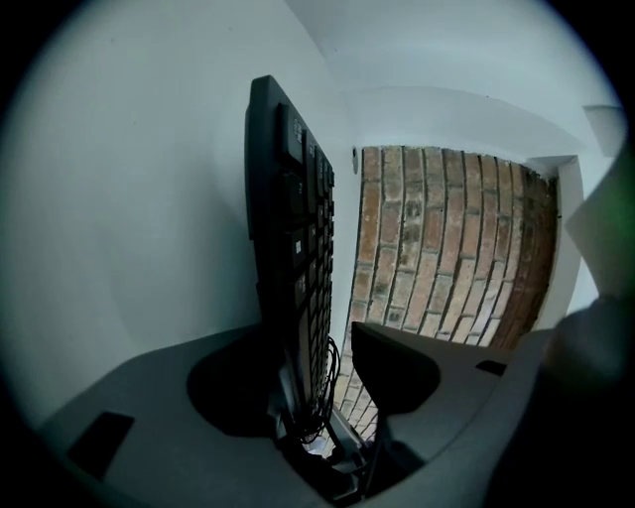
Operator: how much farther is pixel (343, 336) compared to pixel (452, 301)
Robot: 145 mm.
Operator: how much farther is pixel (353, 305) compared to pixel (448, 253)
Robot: 126 mm.
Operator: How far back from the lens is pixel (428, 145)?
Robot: 278 mm.
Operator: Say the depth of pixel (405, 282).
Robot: 363 mm.
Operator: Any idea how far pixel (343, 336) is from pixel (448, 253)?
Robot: 400 mm.
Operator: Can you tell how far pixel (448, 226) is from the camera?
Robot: 298 mm.
